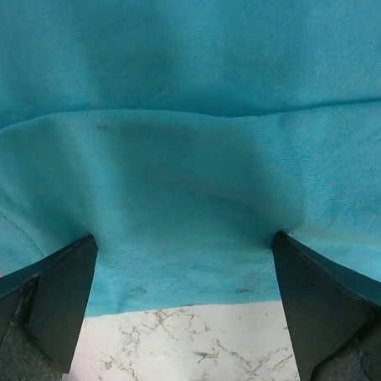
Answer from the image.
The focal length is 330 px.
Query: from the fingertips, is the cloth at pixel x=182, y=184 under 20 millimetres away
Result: No
